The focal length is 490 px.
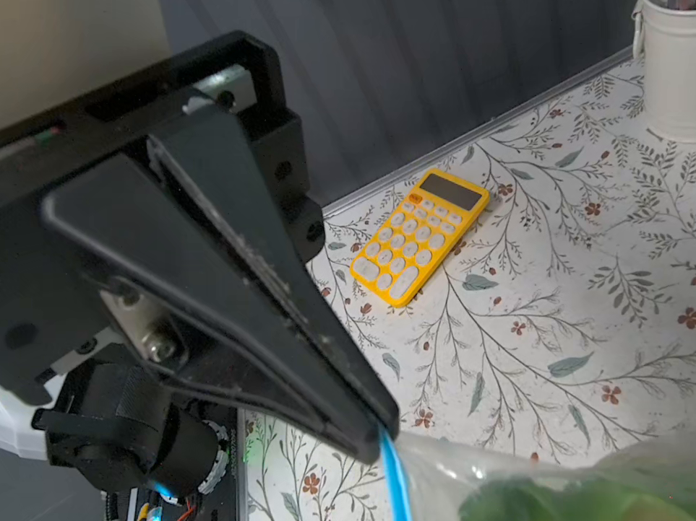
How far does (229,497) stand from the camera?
0.408 m

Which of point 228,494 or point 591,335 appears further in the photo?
point 228,494

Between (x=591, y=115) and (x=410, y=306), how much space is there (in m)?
0.260

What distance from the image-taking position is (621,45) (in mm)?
567

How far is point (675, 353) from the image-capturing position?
12.13 inches

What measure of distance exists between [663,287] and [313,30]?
41.2 centimetres

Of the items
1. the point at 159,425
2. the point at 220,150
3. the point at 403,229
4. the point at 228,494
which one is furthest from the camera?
the point at 403,229

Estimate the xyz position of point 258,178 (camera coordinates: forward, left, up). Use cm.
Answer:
(11.5, 1.9, 1.7)

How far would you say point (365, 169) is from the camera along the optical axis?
646mm

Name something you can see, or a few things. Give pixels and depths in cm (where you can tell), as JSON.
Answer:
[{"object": "yellow calculator", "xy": [420, 237], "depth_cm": 47.1}, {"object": "blue zip strip", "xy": [397, 489]}]

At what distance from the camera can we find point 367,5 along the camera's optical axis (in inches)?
20.79

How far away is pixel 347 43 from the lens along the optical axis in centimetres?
54.9

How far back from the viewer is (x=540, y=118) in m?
0.506

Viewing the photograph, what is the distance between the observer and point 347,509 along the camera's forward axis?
14.15 inches

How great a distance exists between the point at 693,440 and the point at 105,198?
332 millimetres

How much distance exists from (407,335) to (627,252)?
19.6cm

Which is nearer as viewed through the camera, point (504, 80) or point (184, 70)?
point (184, 70)

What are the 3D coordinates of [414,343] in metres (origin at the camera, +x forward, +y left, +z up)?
(0.421, -0.060, -0.068)
